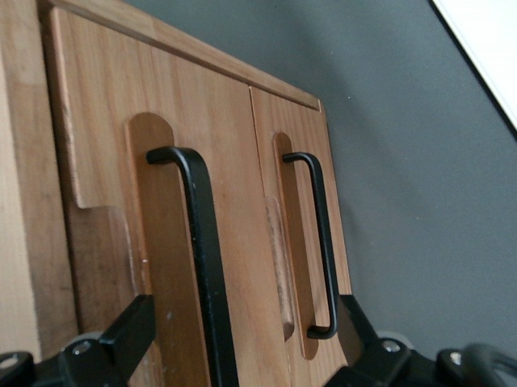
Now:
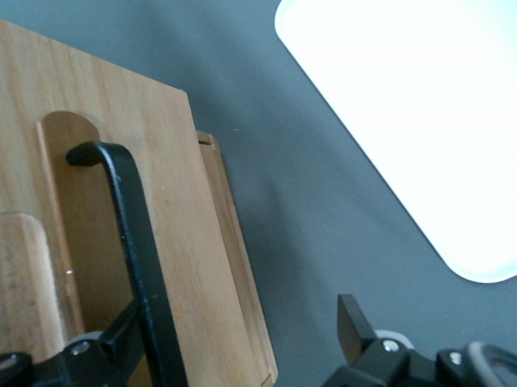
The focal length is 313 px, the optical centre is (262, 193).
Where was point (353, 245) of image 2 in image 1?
[477, 239]
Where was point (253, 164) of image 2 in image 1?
[364, 137]
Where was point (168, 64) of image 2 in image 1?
[274, 17]
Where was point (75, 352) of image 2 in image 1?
on the gripper
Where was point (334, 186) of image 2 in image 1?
[464, 172]
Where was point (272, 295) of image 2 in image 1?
[366, 279]
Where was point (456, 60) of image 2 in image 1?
out of view
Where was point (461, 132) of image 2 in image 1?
out of view
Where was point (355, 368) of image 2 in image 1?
on the gripper
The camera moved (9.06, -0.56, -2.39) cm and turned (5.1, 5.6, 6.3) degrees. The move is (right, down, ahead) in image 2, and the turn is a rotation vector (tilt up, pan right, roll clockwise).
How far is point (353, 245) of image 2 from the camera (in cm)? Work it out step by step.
Same point in image 1: (477, 239)
Lens distortion: small
Without the rotation = (477, 239) rotated by (-5.1, -5.6, -6.3) degrees = (442, 243)
Parallax in x = 442 - 353 = 89 px
Pixels from centre = 442 - 262 = 180 px
Depth = (focal length * move right - pixels from centre * move ahead) / parallax = (313 * 9.06 - 180 * (-2.39)) / 89 = (2835.78 - (-430.2)) / 89 = 3265.98 / 89 = 36.7 cm
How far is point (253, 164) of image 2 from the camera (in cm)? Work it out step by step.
Same point in image 1: (364, 137)
Lens distortion: small
Without the rotation = (364, 137) rotated by (-5.1, -5.6, -6.3) degrees = (325, 158)
Parallax in x = 325 - 253 = 72 px
Pixels from centre = 325 - 262 = 63 px
Depth = (focal length * move right - pixels from centre * move ahead) / parallax = (313 * 9.06 - 63 * (-2.39)) / 72 = (2835.78 - (-150.57)) / 72 = 2986.35 / 72 = 41.5 cm
